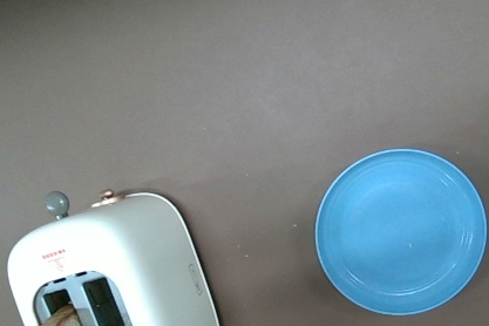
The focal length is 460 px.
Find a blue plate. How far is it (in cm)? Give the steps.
Position in the image: (401, 218)
Edge pixels: (316, 232), (486, 232)
Size in pixels = 486 - 316 = 170 px
Actual size ~ 19.9 cm
Depth = focal length * actual size / size in pixels = 460 * 19.9 / 170 = 53.8 cm
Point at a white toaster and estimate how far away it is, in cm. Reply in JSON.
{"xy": [117, 259], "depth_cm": 41.7}
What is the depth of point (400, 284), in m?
0.56
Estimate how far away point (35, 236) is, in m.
0.42
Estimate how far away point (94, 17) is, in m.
0.54
